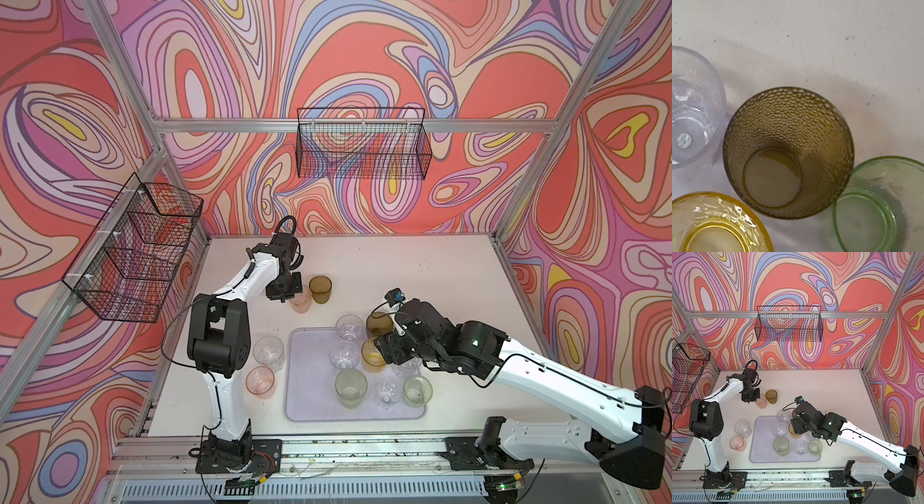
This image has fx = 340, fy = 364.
I'd like to know which is nearer the camera: point (x=809, y=133) or point (x=772, y=84).
Options: point (x=809, y=133) | point (x=772, y=84)
Answer: point (x=809, y=133)
distance camera point (x=852, y=215)
Options: 0.631 m | 0.301 m
Answer: 0.301 m
I want to know how far point (x=872, y=216) is from the camera.
Options: 0.558 m | 0.304 m | 0.090 m | 0.165 m
Answer: 0.304 m
Which is nearer in depth, point (x=772, y=14) or point (x=842, y=156)?
Options: point (x=842, y=156) | point (x=772, y=14)
Answer: point (x=842, y=156)
What's the depth to point (x=895, y=27)?
Options: 0.580 m | 0.367 m | 0.233 m
Answer: 0.367 m
